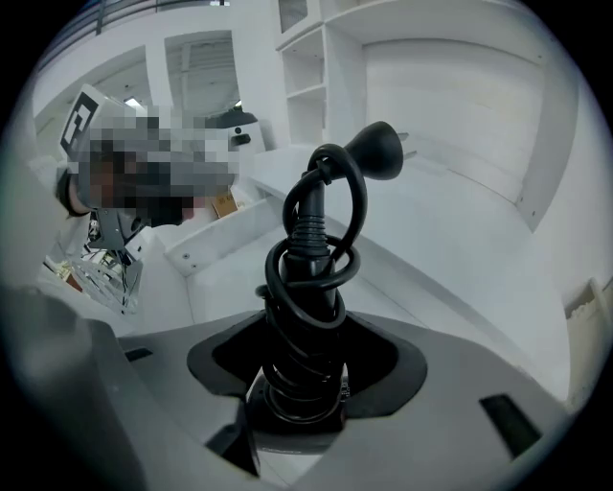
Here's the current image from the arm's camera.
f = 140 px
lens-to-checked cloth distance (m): not visible
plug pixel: x=378, y=149
